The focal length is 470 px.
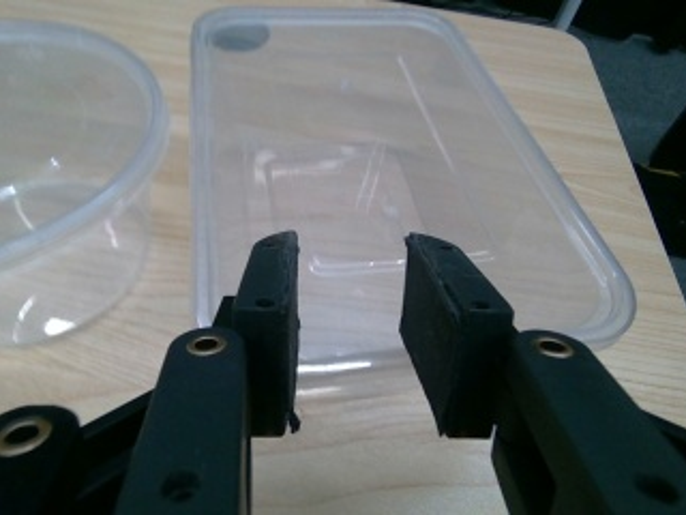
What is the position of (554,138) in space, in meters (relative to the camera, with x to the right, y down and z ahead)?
(0.123, -0.070, 0.279)

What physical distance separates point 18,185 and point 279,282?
188 millimetres

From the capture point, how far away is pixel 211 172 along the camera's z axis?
0.739 ft

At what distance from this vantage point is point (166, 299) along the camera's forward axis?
18.0 centimetres

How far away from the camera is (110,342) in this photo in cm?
16.6

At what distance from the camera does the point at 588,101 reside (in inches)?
12.12

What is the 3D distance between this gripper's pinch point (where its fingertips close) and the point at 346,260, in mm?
92

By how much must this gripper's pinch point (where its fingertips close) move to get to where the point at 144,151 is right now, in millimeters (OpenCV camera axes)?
(-64, -40, 31)

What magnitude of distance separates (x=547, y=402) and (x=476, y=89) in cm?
27.5

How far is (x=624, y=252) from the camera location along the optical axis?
231mm

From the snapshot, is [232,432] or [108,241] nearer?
[232,432]

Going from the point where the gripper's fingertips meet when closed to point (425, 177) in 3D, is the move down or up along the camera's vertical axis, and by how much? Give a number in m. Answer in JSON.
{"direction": "up", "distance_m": 0.048}

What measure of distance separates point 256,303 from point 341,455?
97 millimetres

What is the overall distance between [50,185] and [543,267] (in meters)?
0.230

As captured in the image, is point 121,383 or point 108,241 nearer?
point 121,383

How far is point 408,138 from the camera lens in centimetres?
26.2

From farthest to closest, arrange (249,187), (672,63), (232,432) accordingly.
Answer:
(672,63), (249,187), (232,432)

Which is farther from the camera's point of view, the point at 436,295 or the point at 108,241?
the point at 108,241

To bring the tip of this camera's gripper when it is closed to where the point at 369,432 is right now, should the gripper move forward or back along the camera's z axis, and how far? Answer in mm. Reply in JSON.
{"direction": "forward", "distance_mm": 48}

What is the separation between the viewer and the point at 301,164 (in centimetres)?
23.8

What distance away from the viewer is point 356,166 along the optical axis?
0.242 m

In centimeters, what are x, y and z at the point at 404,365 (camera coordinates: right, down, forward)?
(2.3, 4.1, 17.7)

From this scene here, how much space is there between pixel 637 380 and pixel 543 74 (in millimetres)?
220

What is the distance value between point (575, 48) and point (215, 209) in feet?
0.982

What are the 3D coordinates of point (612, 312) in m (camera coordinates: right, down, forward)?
(0.116, 0.024, 0.207)

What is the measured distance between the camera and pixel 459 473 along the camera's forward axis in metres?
0.157

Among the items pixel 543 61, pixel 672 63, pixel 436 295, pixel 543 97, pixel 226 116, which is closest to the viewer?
pixel 436 295
